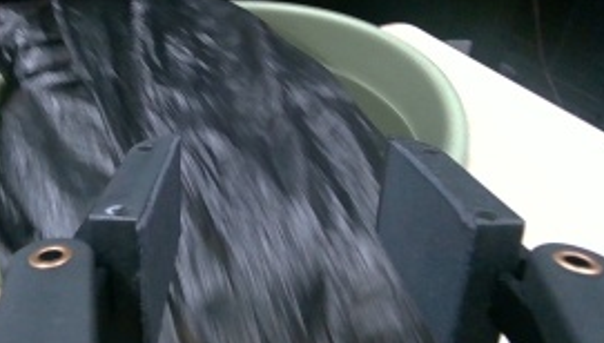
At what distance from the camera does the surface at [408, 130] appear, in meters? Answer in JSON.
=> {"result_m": 0.243}
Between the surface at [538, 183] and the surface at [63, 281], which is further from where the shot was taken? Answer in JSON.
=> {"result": "surface at [538, 183]"}
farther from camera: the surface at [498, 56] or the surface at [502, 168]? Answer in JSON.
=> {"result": "surface at [498, 56]"}
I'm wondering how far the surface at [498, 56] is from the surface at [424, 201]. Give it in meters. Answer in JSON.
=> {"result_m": 1.775}
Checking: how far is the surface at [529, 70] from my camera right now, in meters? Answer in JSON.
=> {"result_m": 1.728}
